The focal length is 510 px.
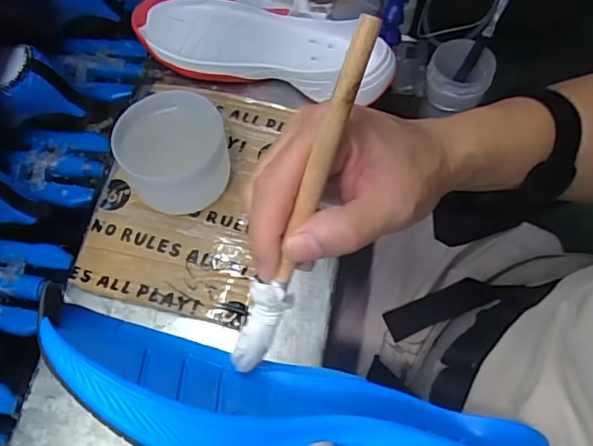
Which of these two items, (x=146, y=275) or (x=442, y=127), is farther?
(x=146, y=275)

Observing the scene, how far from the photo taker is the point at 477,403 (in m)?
0.336

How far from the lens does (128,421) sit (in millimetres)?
187

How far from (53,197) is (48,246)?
0.058m

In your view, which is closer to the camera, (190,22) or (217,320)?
(217,320)

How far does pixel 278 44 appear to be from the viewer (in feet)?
1.841

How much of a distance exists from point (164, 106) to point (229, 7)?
0.191 meters

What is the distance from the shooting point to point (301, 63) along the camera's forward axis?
547mm

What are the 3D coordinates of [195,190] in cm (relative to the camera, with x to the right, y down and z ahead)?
(-8.7, -2.7, 43.5)

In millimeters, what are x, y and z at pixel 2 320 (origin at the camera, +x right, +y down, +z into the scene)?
(-286, 95, 473)

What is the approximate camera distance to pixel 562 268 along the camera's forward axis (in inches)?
20.36

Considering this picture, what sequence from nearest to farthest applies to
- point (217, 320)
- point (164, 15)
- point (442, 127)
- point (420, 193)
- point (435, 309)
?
point (420, 193) → point (442, 127) → point (217, 320) → point (435, 309) → point (164, 15)

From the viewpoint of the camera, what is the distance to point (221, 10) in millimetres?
579

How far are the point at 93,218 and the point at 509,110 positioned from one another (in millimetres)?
359

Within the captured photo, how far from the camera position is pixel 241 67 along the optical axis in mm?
536

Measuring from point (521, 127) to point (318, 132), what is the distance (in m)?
0.140

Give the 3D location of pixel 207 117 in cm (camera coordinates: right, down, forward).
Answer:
(-7.7, -9.1, 44.1)

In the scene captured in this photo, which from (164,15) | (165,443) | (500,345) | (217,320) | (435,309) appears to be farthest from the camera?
(164,15)

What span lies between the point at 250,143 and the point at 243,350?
28.2 centimetres

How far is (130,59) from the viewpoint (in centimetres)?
62.7

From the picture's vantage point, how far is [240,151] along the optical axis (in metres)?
0.507

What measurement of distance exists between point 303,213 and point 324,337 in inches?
8.48

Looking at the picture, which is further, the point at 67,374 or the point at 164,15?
the point at 164,15
